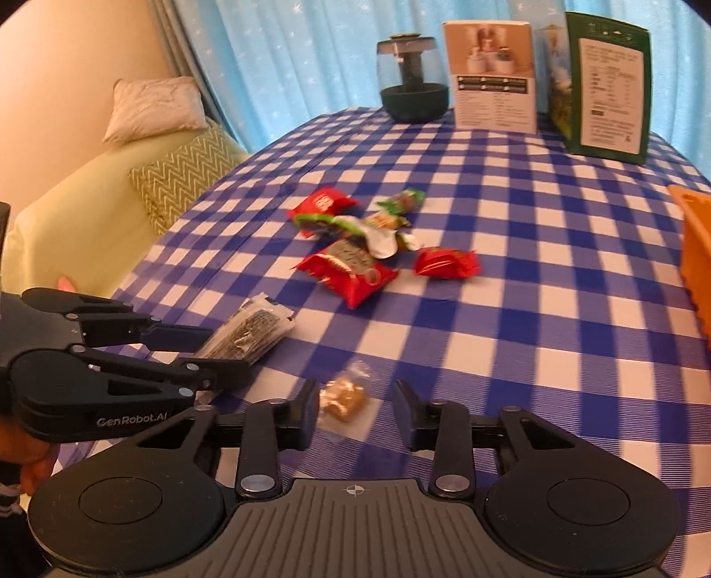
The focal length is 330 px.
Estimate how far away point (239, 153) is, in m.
1.238
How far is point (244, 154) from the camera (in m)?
1.285
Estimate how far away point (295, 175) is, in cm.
42.5
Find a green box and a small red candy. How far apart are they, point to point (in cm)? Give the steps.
Green box: pixel (593, 73), depth ≈ 24.9 cm
Small red candy: pixel (435, 262), depth ≈ 22.8 cm
Difference in the image plane ≈ 35.0 cm
Depth difference = 24.9 - 22.8 = 2.1 cm
Distance = sqrt(difference in the image plane^2 + depth difference^2) = sqrt(35.0^2 + 2.1^2) = 35.1 cm
